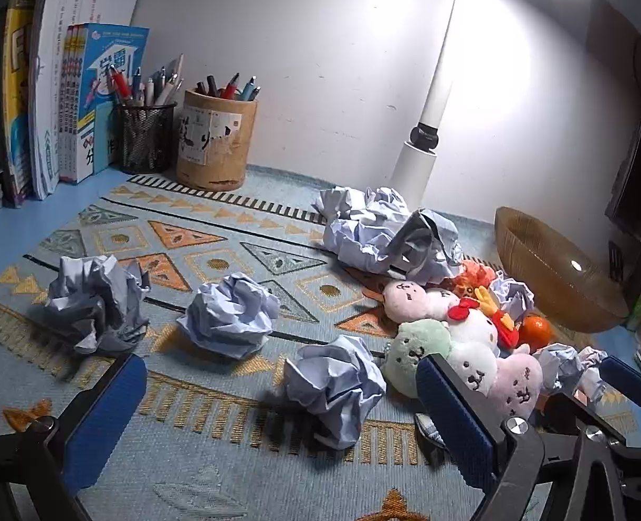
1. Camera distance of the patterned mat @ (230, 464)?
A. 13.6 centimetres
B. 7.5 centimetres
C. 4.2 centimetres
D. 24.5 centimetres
A.
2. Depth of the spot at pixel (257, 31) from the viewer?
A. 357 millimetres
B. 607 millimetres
A.
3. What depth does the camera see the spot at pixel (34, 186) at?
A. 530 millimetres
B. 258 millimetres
B.
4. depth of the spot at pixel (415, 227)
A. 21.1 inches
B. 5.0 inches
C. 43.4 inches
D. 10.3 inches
D.
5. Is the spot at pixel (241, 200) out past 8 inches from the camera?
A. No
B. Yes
B.
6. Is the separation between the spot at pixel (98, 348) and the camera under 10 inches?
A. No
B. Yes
B.
